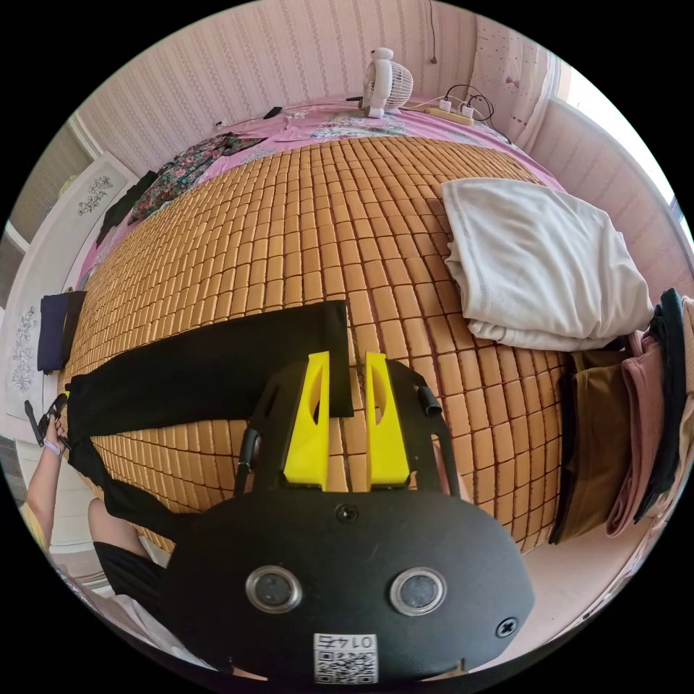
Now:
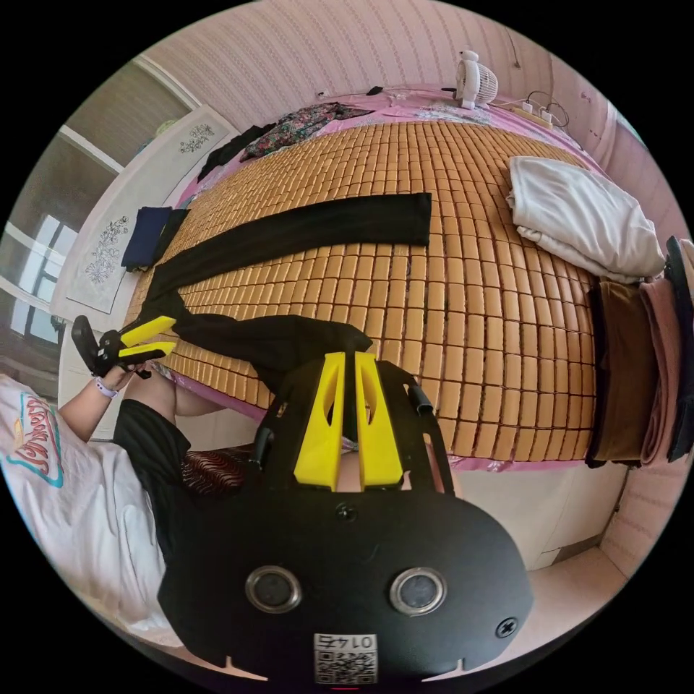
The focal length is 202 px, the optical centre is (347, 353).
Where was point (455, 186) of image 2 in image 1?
[367, 252]
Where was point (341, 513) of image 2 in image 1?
on the gripper
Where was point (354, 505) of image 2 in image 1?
on the gripper
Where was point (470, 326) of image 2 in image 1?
hidden
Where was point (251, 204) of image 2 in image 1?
[127, 301]
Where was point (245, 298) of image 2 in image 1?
[148, 460]
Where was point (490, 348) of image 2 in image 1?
hidden
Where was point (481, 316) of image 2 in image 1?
hidden
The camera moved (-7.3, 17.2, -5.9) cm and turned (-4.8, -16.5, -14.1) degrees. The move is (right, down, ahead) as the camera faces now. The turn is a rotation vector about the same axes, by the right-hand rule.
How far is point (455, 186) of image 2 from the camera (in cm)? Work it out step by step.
Same point in image 1: (367, 252)
Lens distortion: too large to triangulate
Estimated depth ≈ 25.3 cm
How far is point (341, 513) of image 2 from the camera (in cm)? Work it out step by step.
Same point in image 1: it moves with the camera, so can't triangulate
Estimated depth ≈ 4.5 cm
